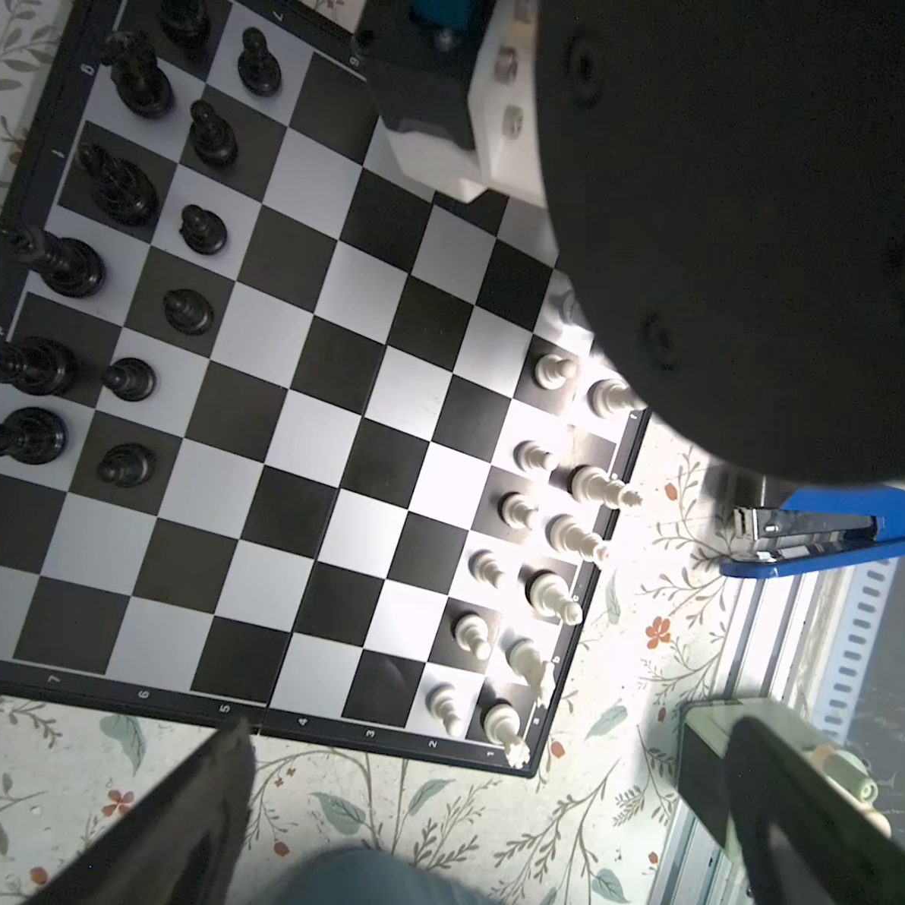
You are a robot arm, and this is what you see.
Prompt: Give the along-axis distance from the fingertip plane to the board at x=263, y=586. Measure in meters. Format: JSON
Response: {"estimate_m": 0.115}

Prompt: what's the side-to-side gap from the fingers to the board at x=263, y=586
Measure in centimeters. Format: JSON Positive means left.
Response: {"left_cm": 9.6}

